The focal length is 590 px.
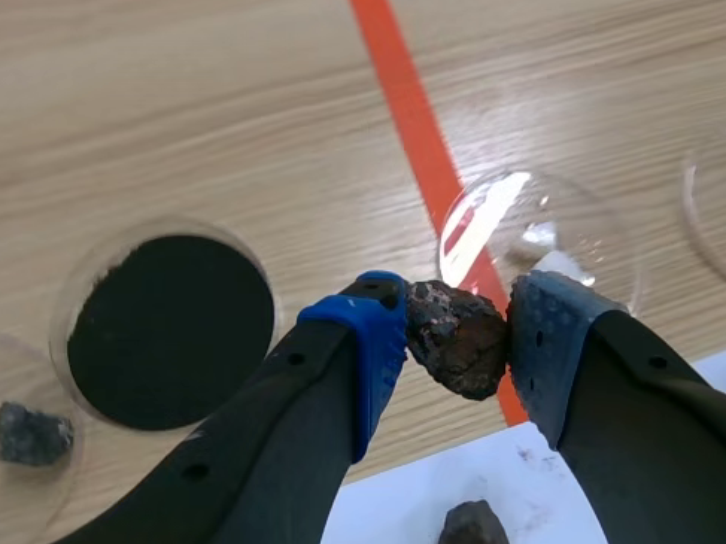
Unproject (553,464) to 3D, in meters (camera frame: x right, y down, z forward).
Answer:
(0.078, 0.079, 0.230)

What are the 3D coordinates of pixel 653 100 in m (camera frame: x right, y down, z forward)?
(0.149, -0.088, 0.294)

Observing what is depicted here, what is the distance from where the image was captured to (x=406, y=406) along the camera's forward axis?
0.240 metres

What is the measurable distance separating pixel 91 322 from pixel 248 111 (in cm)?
12.2

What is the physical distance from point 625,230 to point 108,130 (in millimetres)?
249

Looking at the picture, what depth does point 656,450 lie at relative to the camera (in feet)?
0.294

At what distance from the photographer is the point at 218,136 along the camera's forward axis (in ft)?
0.946

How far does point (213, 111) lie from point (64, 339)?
4.93 inches

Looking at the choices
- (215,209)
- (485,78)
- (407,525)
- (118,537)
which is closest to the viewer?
(118,537)

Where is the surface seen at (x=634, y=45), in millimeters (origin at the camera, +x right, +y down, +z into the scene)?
(144, -121, 307)

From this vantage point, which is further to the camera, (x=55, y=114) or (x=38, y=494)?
(x=55, y=114)

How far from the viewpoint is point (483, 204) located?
0.895 ft

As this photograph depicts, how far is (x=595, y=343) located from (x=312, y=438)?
0.055m

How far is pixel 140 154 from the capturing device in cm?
28.5

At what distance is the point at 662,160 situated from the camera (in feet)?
0.923

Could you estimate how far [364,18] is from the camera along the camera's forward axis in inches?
12.35

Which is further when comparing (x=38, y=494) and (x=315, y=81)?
(x=315, y=81)

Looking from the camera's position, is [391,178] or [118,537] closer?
[118,537]

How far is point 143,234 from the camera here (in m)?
0.269

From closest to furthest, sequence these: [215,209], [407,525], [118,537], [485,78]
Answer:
1. [118,537]
2. [407,525]
3. [215,209]
4. [485,78]

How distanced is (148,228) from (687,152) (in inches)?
10.26

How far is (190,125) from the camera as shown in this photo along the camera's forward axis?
0.291 metres

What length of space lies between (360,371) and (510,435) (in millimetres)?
138
